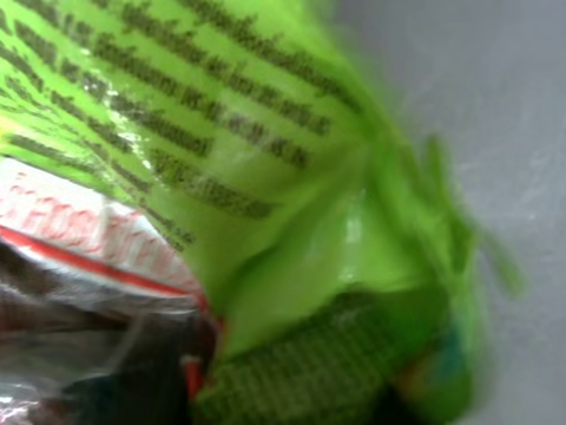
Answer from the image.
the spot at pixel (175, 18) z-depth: 9.3 centimeters.
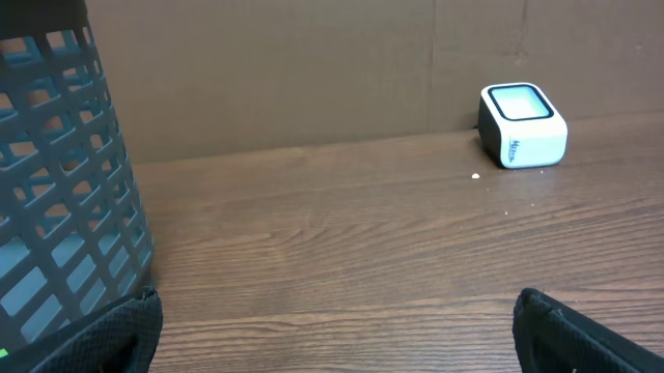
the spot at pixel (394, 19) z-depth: 53.1 centimeters.
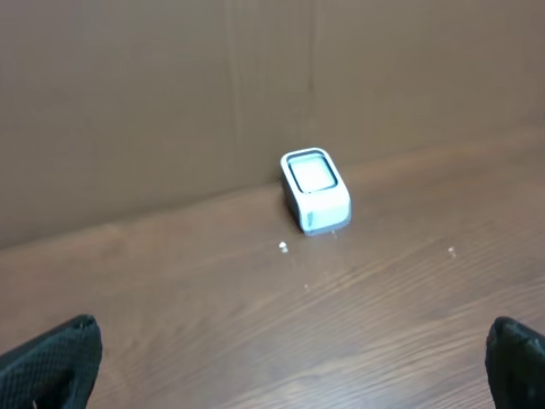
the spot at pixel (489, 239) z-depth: 59.2 centimeters.
